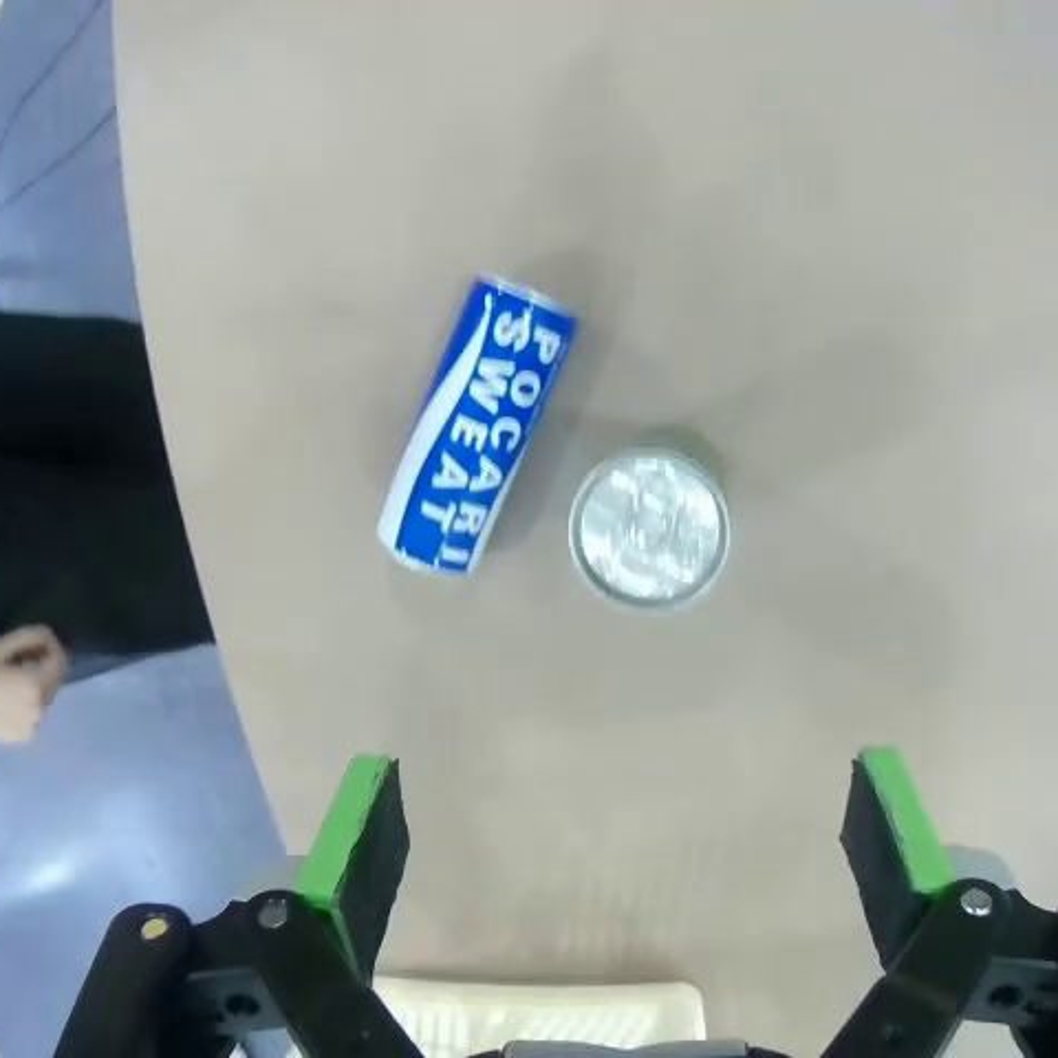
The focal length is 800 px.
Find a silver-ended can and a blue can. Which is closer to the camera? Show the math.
Silver-ended can: at (649, 523), depth: about 25.5 cm
Blue can: at (512, 336), depth: about 33.1 cm
Depths: 25.5 < 33.1
Closer to the camera: silver-ended can
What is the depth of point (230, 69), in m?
0.379
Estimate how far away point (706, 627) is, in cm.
39.0
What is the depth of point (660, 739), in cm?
40.7
